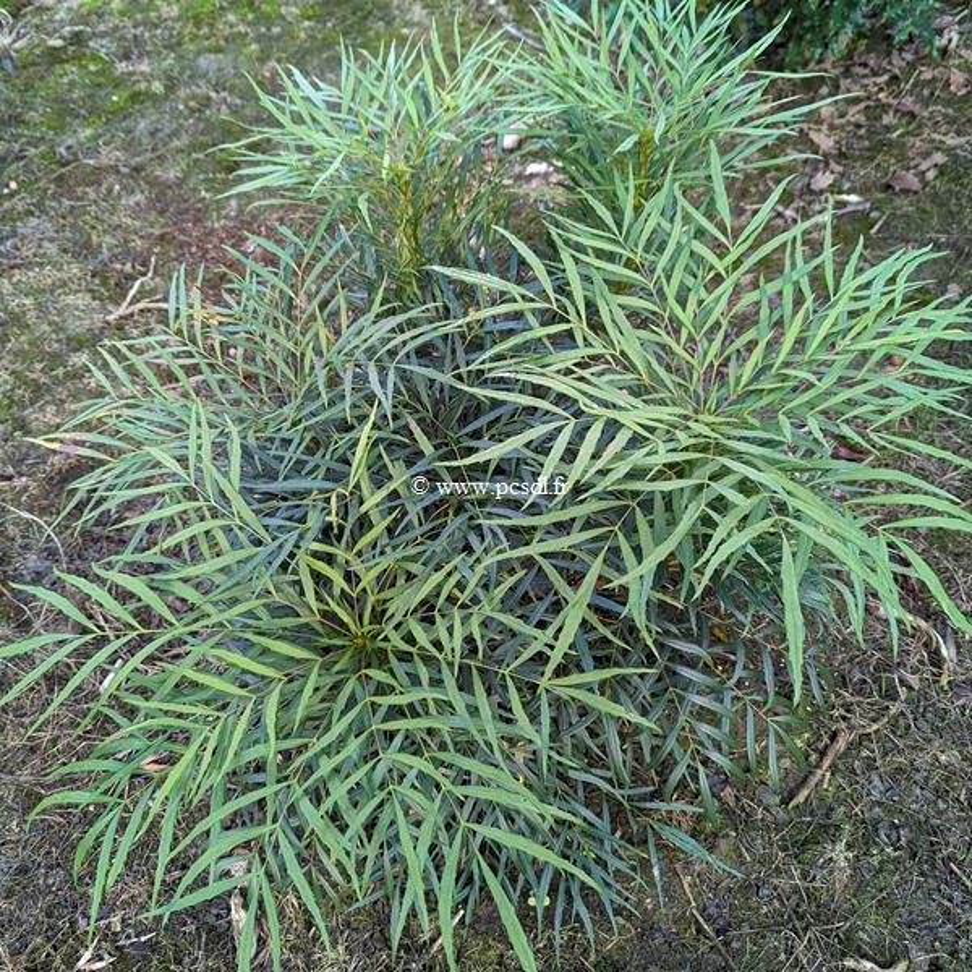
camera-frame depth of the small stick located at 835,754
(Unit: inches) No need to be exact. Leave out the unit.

42

